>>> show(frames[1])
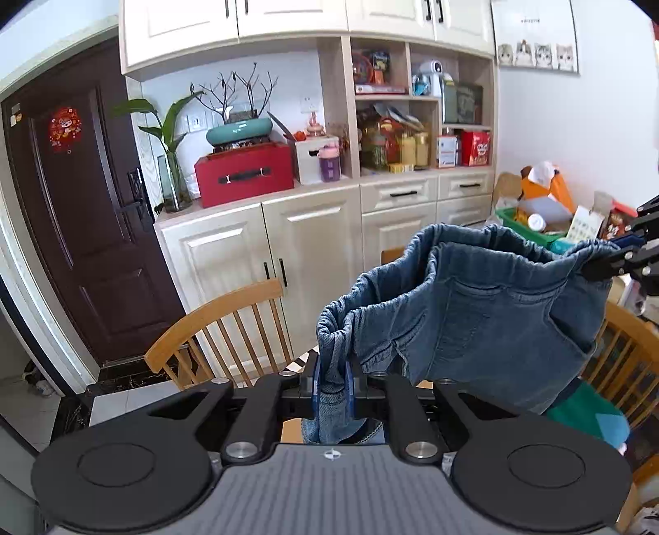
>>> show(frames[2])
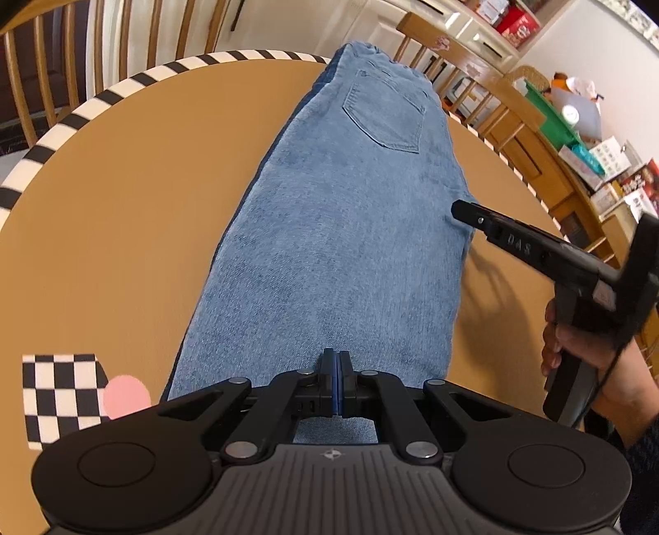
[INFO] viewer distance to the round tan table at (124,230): 14 cm
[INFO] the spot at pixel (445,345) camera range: 19 cm
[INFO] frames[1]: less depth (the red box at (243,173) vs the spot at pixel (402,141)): The red box at (243,173)
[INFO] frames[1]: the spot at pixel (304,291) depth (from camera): 151 cm
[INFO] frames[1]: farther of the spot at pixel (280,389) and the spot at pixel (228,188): The spot at pixel (228,188)
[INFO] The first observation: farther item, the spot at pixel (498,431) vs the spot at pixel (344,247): The spot at pixel (344,247)
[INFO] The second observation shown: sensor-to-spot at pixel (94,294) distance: 12 cm
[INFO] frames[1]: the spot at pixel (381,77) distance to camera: 122 cm
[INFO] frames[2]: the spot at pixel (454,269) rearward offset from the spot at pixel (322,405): 12 cm
